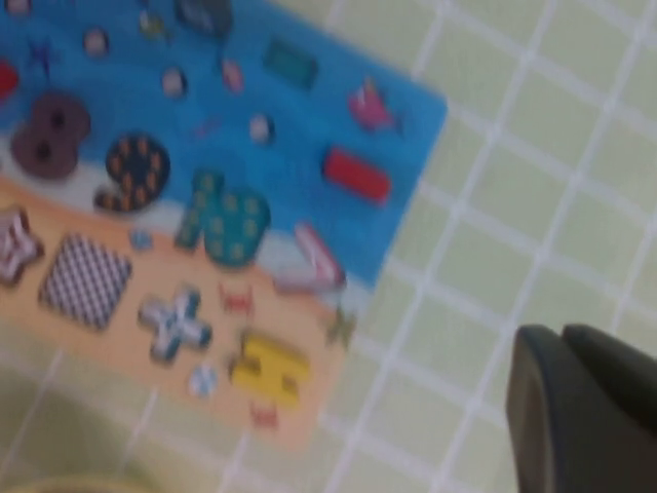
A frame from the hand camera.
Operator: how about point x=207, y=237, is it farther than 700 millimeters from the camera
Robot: Nope
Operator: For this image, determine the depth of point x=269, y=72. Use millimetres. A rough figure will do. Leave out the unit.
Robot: 306
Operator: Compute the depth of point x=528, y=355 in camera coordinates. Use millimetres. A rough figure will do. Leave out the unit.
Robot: 107
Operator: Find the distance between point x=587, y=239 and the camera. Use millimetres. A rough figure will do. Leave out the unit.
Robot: 321
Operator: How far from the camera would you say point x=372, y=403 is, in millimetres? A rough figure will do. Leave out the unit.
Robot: 313
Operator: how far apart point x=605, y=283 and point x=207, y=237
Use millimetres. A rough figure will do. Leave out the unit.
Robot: 204
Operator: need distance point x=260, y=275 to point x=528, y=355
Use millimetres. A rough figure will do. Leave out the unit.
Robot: 208
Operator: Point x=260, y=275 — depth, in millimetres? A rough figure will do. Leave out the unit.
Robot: 305
